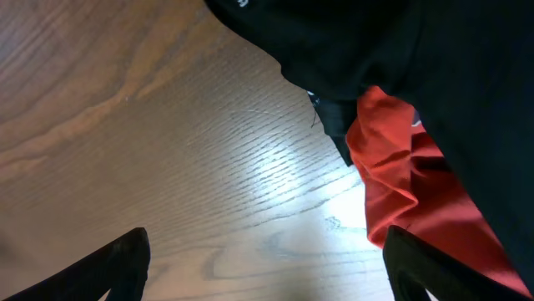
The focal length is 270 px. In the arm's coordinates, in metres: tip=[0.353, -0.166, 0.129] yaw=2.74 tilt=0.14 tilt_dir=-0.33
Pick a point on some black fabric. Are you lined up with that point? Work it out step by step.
Black fabric: pixel (444, 51)
Where the gripper would land: (290, 119)
Offset right in the image ~ 0.080 m
Offset up in the image ~ 0.060 m
Image right, in the arm's axes = (cos(yaw), sin(yaw)) = (cos(2.74), sin(2.74)) = (-0.920, 0.391)
Image up, in the arm's axes = (-sin(yaw), cos(yaw)) = (-0.391, -0.920)
Move = offset right * image right + offset up * image up = 0.080 * (-0.920, 0.391) + 0.060 * (-0.391, -0.920) = (-0.097, -0.024) m
New position = tip + move = (0.353, -0.166) + (-0.097, -0.024) = (0.256, -0.190) m
Length of the move = sqrt((-0.097)**2 + (-0.024)**2) = 0.100 m
Lined up (within 0.02 m)? 0.100 >= 0.02, so no
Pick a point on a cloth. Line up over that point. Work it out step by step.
Cloth: pixel (418, 200)
Where the gripper would land: (290, 119)
Offset right in the image ~ 0.091 m
Offset up in the image ~ -0.035 m
Image right, in the arm's axes = (cos(yaw), sin(yaw)) = (cos(2.74), sin(2.74)) = (-0.920, 0.391)
Image up, in the arm's axes = (-sin(yaw), cos(yaw)) = (-0.391, -0.920)
Move = offset right * image right + offset up * image up = 0.091 * (-0.920, 0.391) + (-0.035) * (-0.391, -0.920) = (-0.070, 0.068) m
New position = tip + move = (0.353, -0.166) + (-0.070, 0.068) = (0.283, -0.098) m
Length of the move = sqrt((-0.070)**2 + 0.068**2) = 0.098 m
Lined up to begin with (within 0.02 m)? 0.098 >= 0.02, so no
